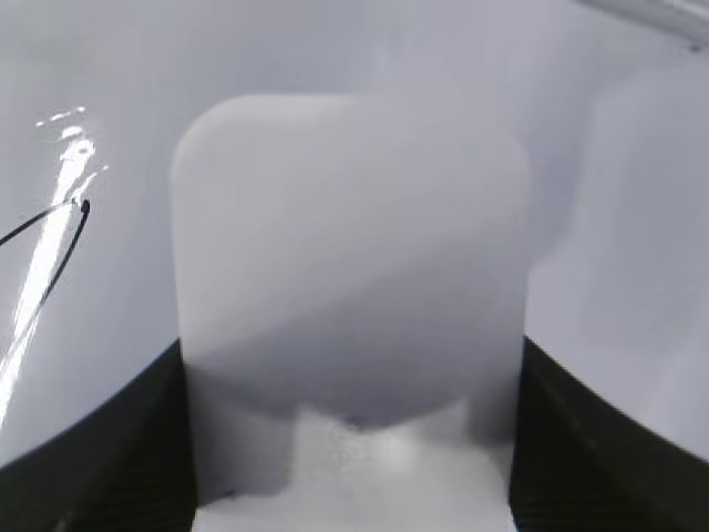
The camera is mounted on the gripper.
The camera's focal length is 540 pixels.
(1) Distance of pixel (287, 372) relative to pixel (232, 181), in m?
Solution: They're about 0.035 m apart.
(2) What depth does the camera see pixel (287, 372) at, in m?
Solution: That's 0.098 m.
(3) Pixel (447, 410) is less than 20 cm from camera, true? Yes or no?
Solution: Yes
